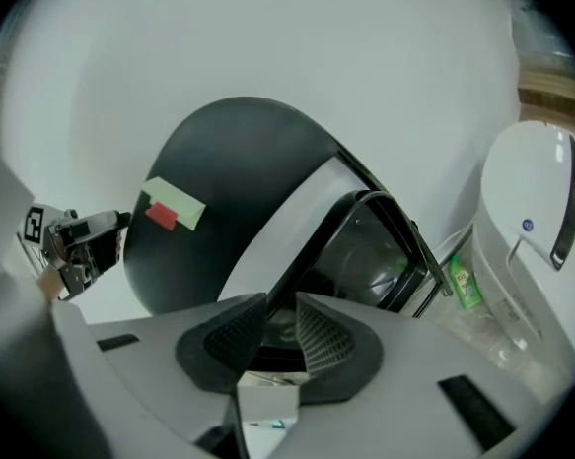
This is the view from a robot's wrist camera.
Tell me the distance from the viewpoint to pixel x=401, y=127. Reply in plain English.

About 21.4 centimeters.

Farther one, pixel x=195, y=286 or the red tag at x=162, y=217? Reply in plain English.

Pixel x=195, y=286 is further.

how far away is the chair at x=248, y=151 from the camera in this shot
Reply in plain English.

Looks like 16.7 centimeters.

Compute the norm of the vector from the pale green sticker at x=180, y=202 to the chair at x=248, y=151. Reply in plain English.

My estimate is 10.8 centimeters.

